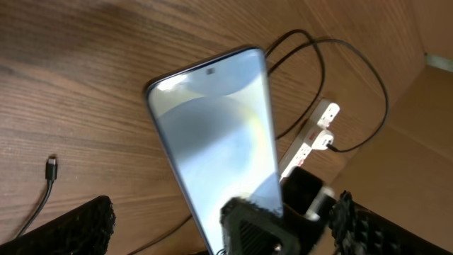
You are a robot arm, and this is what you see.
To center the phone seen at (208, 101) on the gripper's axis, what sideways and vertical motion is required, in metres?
The gripper should go 0.009 m left and 0.031 m up.

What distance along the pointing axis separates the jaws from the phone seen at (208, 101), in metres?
0.046 m more.

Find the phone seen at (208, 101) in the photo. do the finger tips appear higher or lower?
In the photo, the finger tips appear lower than the phone seen at (208, 101).

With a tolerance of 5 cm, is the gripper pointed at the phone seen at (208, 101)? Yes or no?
yes

